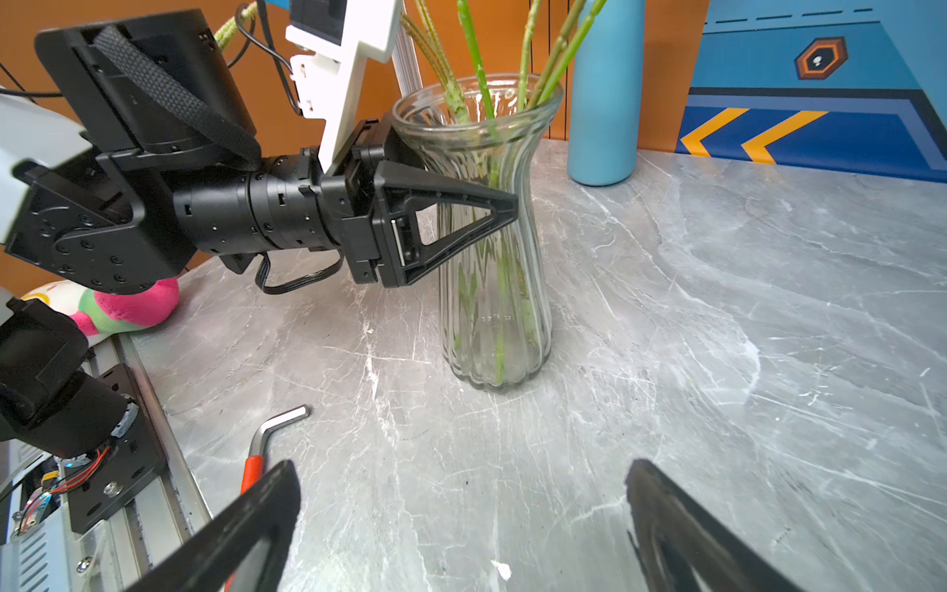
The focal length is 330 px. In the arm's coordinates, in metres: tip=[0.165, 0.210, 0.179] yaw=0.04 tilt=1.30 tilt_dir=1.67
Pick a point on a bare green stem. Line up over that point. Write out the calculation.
Bare green stem: at (524, 81)
Going straight down, the gripper lands at: (512, 583)
Error right in the picture ≈ 0.052 m
Error up in the picture ≈ 0.207 m
Picture right, in the arm's axes = (cos(yaw), sin(yaw)) = (cos(0.04), sin(0.04)) = (0.999, 0.040)
Picture up, in the arm's axes = (-sin(yaw), cos(yaw)) = (-0.040, 0.999)
Move = error right × picture right + error up × picture up = 0.052 × (0.999, 0.040) + 0.207 × (-0.040, 0.999) = (0.044, 0.209) m
Target = tip + move = (0.165, 0.210) + (0.044, 0.209) = (0.209, 0.419) m
Distance to move = √(0.044² + 0.209²) = 0.214 m
Lined up before moving (within 0.02 m)? 0.214 ≥ 0.02, so no
